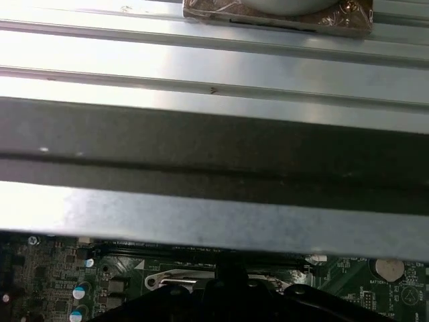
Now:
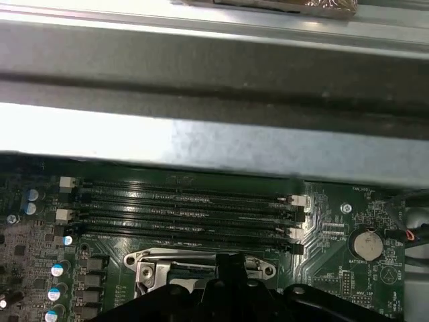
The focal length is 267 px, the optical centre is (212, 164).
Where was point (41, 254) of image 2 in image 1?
[61, 276]
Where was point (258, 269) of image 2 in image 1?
[280, 290]
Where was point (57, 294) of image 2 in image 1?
[79, 317]
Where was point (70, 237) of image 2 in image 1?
[91, 260]
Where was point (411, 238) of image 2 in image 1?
out of view
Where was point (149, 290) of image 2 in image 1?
hidden
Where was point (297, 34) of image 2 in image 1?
[313, 53]
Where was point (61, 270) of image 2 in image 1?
[83, 292]
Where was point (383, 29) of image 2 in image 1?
[398, 47]
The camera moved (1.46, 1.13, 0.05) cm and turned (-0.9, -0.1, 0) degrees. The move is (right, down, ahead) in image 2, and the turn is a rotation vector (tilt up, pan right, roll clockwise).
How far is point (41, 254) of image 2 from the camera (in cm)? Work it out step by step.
Same point in image 1: (61, 276)
Lens distortion: small
Without the rotation = (61, 276) rotated by (0.9, 0.1, 0) degrees = (63, 271)
Parallax in x = 63 − 41 = 22 px
Pixels from centre = 63 − 212 = -149 px
Depth = (focal length × move right − pixels from centre × move ahead) ÷ parallax = (267 × 1.46 − (-149) × 0.05) ÷ 22 = (389.82 − (-7.45)) ÷ 22 = 397.27 ÷ 22 = 18.1 cm
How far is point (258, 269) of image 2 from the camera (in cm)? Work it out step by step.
Same point in image 1: (280, 290)
Lens distortion: small
Without the rotation = (280, 290) rotated by (0.9, 0.1, 0) degrees = (280, 285)
Parallax in x = 280 − 258 = 22 px
Pixels from centre = 280 − 212 = 68 px
Depth = (focal length × move right − pixels from centre × move ahead) ÷ parallax = (267 × 1.46 − 68 × 0.05) ÷ 22 = (389.82 − 3.4) ÷ 22 = 386.42 ÷ 22 = 17.6 cm
